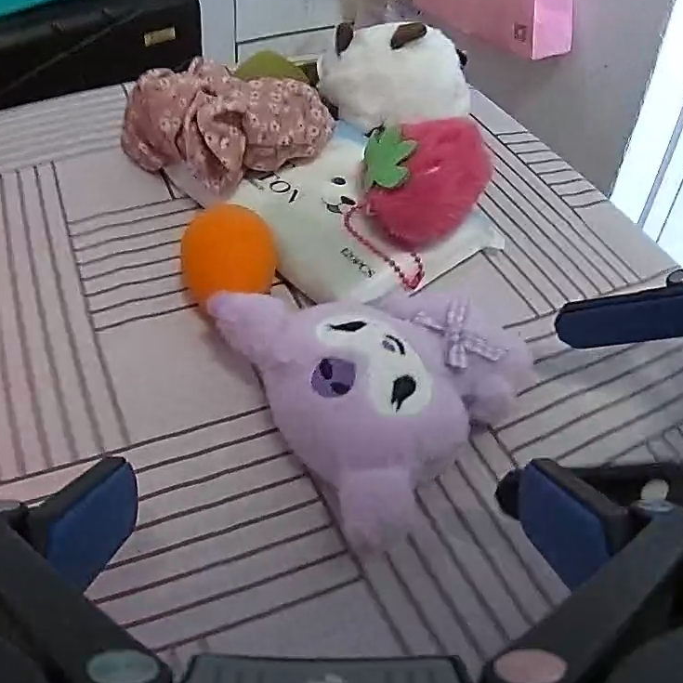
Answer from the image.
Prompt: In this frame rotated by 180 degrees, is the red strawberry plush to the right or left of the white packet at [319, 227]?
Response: left

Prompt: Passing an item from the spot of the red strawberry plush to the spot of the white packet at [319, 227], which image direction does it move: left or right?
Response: left

